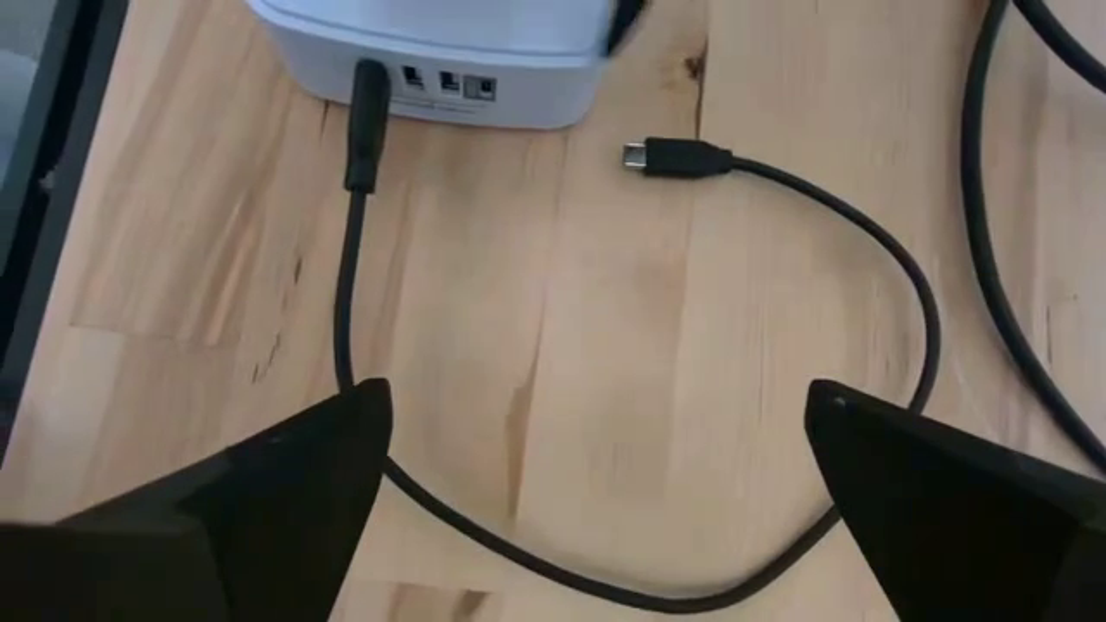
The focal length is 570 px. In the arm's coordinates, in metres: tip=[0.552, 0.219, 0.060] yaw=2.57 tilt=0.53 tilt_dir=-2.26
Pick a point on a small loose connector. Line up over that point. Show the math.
Small loose connector: at (661, 159)
Where the gripper would land: (569, 403)
Error right in the image ≈ 0.030 m
Error up in the image ≈ 0.077 m
Image right, in the arm's axes = (cos(yaw), sin(yaw)) = (cos(2.57), sin(2.57)) = (-0.841, 0.541)
Image up, in the arm's axes = (-sin(yaw), cos(yaw)) = (-0.541, -0.841)
Move = error right × image right + error up × image up = 0.030 × (-0.841, 0.541) + 0.077 × (-0.541, -0.841) = (-0.067, -0.049) m
Goal = tip + move = (0.552, 0.219) + (-0.067, -0.049) = (0.485, 0.170) m
Length of the move = √((-0.067)² + (-0.049)²) = 0.083 m
Lined up to begin with (within 0.02 m)? 0.083 ≥ 0.02, so no
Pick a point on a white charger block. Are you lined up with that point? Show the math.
White charger block: at (441, 54)
Where the gripper would land: (569, 403)
Error right in the image ≈ -0.036 m
Error up in the image ≈ 0.087 m
Image right, in the arm's axes = (cos(yaw), sin(yaw)) = (cos(2.57), sin(2.57)) = (-0.841, 0.541)
Image up, in the arm's axes = (-sin(yaw), cos(yaw)) = (-0.541, -0.841)
Move = error right × image right + error up × image up = -0.036 × (-0.841, 0.541) + 0.087 × (-0.541, -0.841) = (-0.017, -0.093) m
Goal = tip + move = (0.552, 0.219) + (-0.017, -0.093) = (0.535, 0.126) m
Length of the move = √((-0.017)² + (-0.093)²) = 0.095 m
Lined up (within 0.02 m)? 0.095 ≥ 0.02, so no
